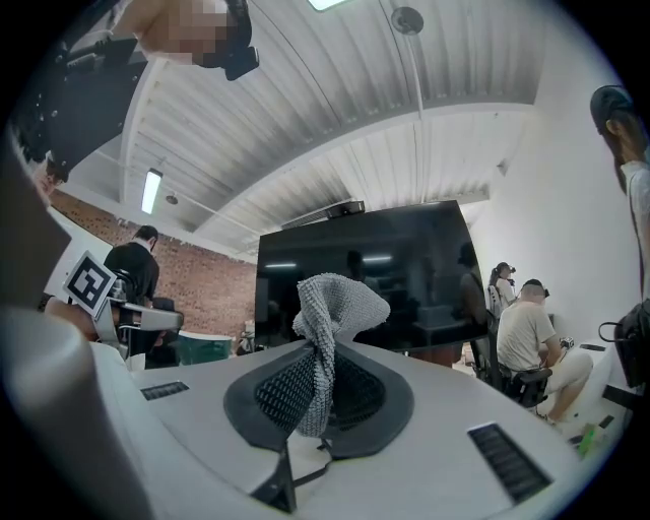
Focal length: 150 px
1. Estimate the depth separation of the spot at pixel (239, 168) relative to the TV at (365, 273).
1.22 m.
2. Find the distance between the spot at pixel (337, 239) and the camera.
0.95 m.
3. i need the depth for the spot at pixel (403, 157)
1.91 m.
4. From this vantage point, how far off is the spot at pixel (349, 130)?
1.45 m.
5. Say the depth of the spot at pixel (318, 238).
1.00 m.
